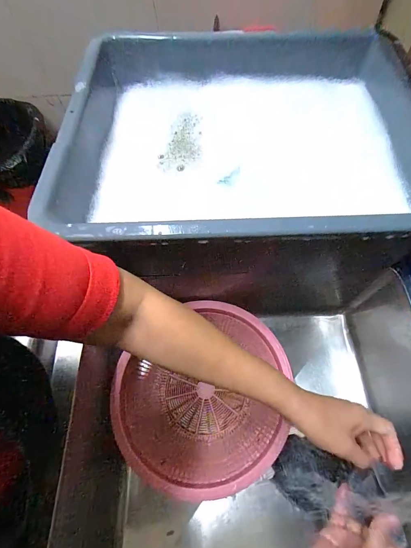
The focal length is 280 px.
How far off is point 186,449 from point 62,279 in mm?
493

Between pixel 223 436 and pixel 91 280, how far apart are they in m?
0.481

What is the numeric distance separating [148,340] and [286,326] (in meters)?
0.458

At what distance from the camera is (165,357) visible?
0.977ft

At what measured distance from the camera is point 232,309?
1.871 feet

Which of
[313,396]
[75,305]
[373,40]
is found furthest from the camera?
[373,40]

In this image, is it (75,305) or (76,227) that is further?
(76,227)

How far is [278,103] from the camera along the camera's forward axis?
556mm

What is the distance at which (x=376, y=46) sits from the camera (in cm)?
49.6

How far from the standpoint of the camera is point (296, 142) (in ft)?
2.061

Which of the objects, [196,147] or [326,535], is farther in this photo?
[196,147]

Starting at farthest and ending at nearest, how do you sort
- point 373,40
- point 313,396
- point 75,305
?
point 373,40
point 313,396
point 75,305

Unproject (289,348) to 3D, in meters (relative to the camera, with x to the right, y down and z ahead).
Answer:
(0.205, 0.181, 0.666)

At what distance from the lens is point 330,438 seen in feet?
1.022

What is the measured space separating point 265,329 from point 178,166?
1.133 feet

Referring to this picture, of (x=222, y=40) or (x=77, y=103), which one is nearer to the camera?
(x=77, y=103)

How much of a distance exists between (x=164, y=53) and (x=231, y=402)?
0.732 meters

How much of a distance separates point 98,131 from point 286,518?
29.33 inches

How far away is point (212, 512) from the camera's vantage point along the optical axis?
0.542m

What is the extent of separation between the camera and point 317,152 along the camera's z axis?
64.9 centimetres

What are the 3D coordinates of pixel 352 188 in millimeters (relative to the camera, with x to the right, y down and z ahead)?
(382, -220, 695)

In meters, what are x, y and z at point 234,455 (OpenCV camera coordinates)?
(0.058, 0.345, 0.533)

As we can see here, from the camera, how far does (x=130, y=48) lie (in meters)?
0.541
